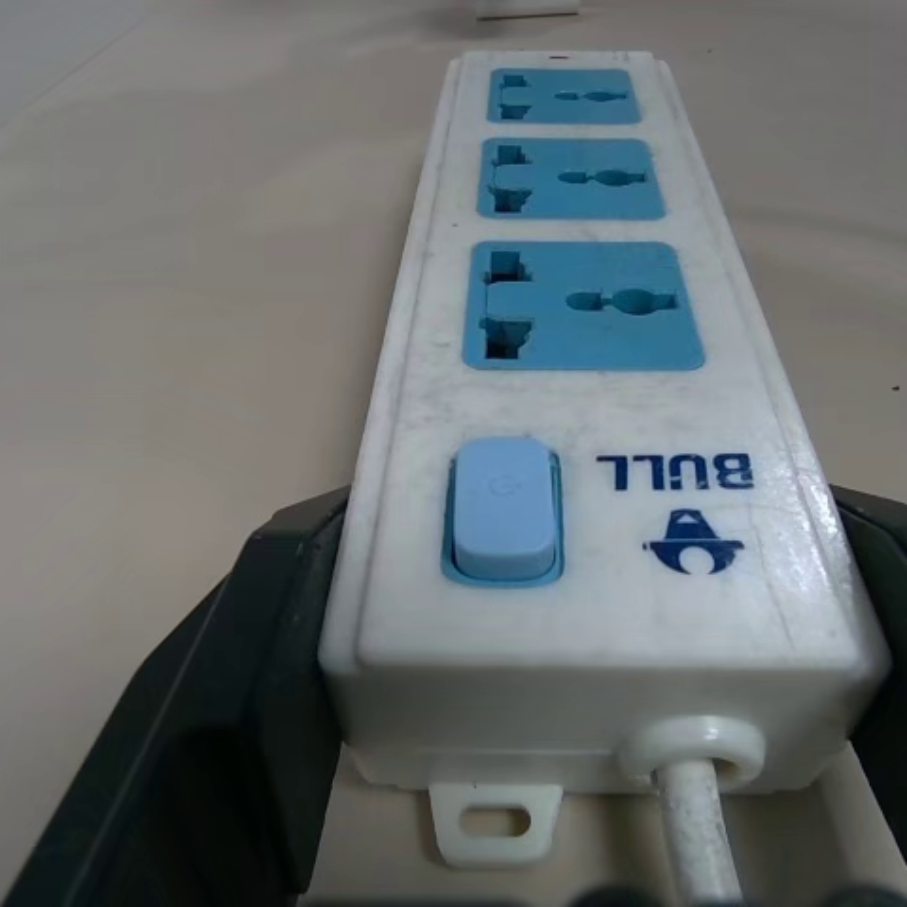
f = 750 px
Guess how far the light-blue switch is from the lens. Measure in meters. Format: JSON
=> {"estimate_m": 0.078}
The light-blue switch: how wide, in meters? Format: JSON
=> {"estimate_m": 0.011}
